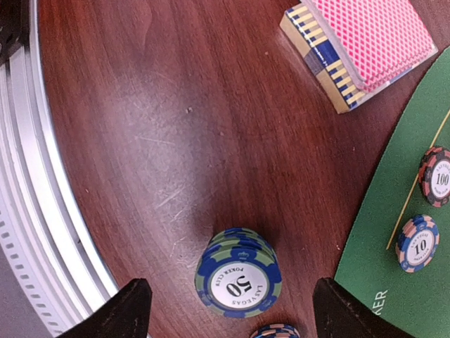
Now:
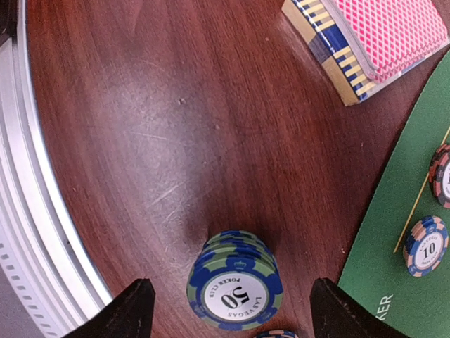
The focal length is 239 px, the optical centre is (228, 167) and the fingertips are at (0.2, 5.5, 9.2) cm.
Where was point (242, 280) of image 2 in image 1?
[245, 270]
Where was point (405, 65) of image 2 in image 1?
[392, 75]
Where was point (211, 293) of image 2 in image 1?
[217, 282]
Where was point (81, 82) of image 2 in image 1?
[95, 91]
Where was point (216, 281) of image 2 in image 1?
[222, 270]
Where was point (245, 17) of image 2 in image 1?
[246, 33]
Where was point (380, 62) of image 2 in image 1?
[368, 74]
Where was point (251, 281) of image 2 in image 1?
[253, 270]
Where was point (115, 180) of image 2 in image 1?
[127, 182]
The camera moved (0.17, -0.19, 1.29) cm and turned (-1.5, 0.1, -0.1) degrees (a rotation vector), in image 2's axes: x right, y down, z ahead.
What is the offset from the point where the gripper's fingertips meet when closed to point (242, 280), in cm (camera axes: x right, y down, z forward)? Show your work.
Match in image 1: (245, 270)
Lens distortion: too large to triangulate
Depth by eye ≈ 8.6 cm
Right of the camera ≈ 0.6 cm
Down from the camera ≈ 4.4 cm
From the fingertips = (right, down, depth) − fingertips = (0.6, 4.4, 8.6) − (0.2, 5.5, 9.2) = (0.4, -1.1, -0.6) cm
If I closed now, would that point be between the fingertips? maybe
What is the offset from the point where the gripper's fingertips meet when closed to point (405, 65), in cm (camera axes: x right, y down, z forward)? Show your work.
Match in image 1: (392, 75)
Lens distortion: too large to triangulate
Depth by eye ≈ 9.0 cm
Right of the camera ≈ 9.0 cm
Down from the camera ≈ -5.2 cm
From the fingertips = (right, down, depth) − fingertips = (9.0, -5.2, 9.0) − (0.2, 5.5, 9.2) = (8.8, -10.7, -0.2) cm
If I closed now, would that point be between the fingertips? no
